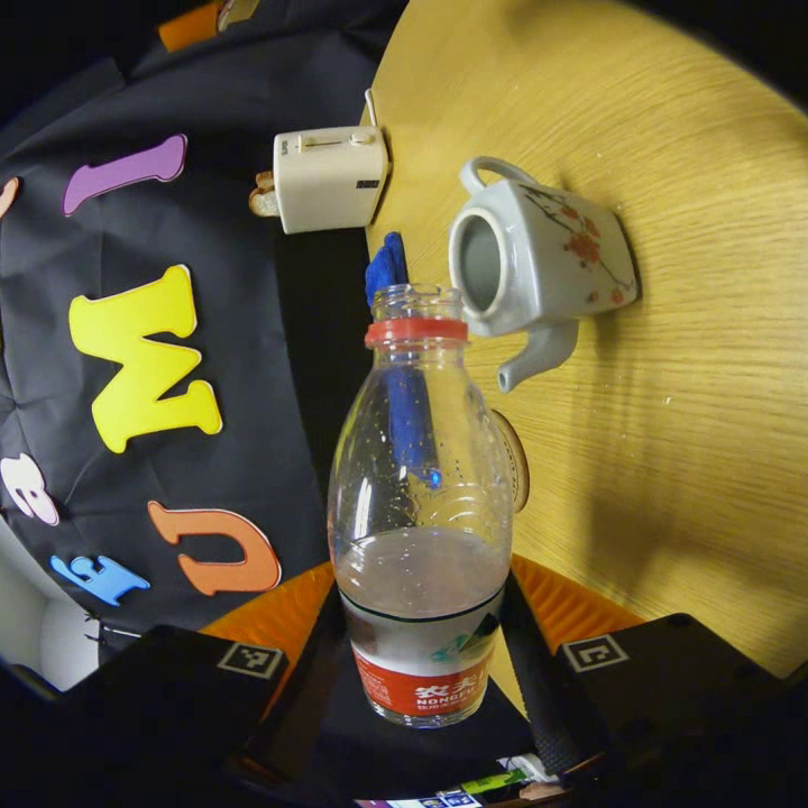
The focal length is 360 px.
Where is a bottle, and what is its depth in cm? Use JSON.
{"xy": [420, 489], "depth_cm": 9.2}
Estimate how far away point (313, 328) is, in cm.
57.1
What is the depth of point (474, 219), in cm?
13.8
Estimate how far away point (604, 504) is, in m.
0.20
